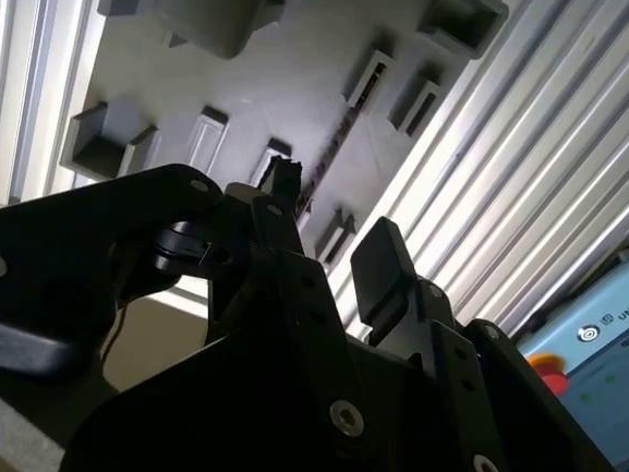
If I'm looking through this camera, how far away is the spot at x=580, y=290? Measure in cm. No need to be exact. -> 36 cm
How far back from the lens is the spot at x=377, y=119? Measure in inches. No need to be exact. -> 11 in
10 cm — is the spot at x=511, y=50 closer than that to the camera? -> No
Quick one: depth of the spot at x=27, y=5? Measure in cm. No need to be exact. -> 26 cm
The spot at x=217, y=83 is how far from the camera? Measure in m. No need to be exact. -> 0.27 m
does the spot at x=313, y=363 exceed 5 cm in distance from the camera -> Yes
